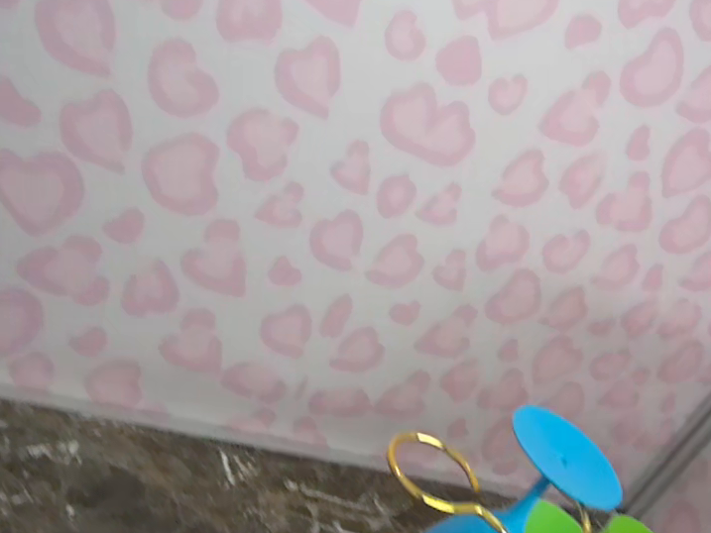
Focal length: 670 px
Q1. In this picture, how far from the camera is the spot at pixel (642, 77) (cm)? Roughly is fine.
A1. 68 cm

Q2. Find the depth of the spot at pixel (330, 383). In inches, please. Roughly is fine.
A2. 30 in

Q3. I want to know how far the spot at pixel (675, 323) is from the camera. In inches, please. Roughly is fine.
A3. 33 in

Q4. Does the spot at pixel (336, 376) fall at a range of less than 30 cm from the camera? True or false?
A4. false

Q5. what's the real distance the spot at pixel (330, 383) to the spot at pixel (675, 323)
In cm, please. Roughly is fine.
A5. 46 cm

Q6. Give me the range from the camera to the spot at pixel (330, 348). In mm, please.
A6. 744 mm

